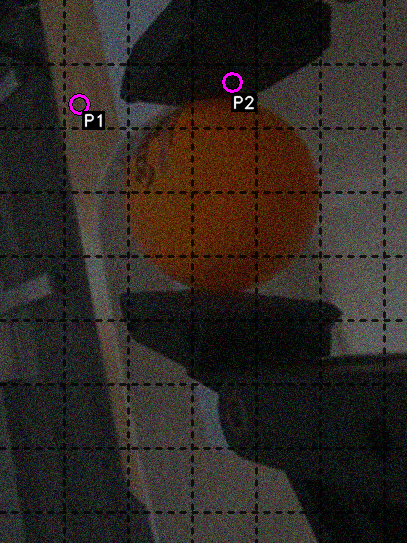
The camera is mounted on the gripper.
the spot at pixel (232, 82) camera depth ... 0.10 metres.
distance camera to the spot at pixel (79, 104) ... 0.47 metres.
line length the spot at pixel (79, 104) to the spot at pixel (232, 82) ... 0.42 metres.
